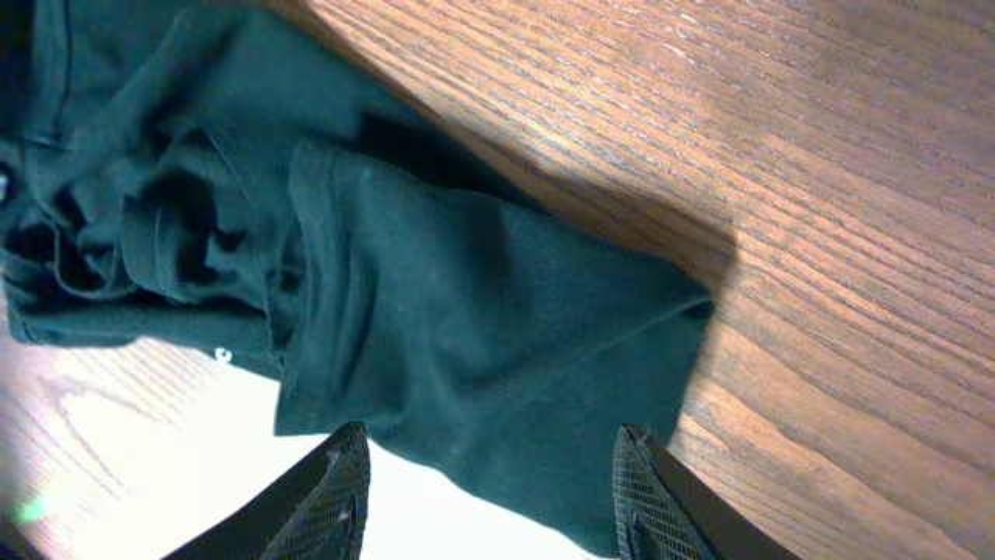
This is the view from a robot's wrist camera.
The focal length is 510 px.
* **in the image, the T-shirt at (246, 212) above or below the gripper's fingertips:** above
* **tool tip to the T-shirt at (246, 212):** 216 millimeters
